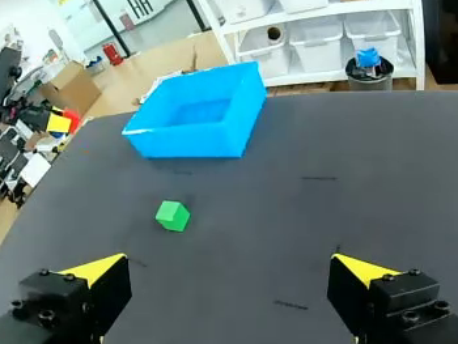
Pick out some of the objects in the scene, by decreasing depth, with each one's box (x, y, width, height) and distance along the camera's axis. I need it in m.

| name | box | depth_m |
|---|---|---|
| brown cardboard box | [39, 61, 62, 54] | 2.922 |
| white plastic storage box | [237, 26, 54, 54] | 1.525 |
| white plastic storage box | [289, 17, 55, 55] | 1.363 |
| white storage shelf | [263, 37, 154, 51] | 1.260 |
| white plastic storage box | [344, 10, 58, 57] | 1.250 |
| trash can | [345, 58, 49, 34] | 1.195 |
| blue plastic bin | [122, 61, 145, 97] | 0.529 |
| green cube | [156, 200, 34, 32] | 0.352 |

